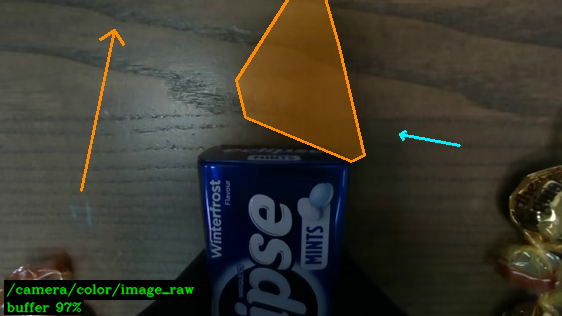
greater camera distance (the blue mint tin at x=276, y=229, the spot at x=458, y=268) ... spot at x=458, y=268
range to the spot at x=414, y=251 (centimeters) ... 9.9
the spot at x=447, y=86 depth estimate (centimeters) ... 8.9
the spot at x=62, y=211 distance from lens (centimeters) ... 9.6
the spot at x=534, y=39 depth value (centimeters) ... 8.7
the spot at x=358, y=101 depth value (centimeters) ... 9.0
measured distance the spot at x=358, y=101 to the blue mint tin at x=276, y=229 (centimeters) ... 4.8
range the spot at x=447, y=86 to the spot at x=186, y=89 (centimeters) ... 8.1
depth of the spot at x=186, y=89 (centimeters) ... 8.9
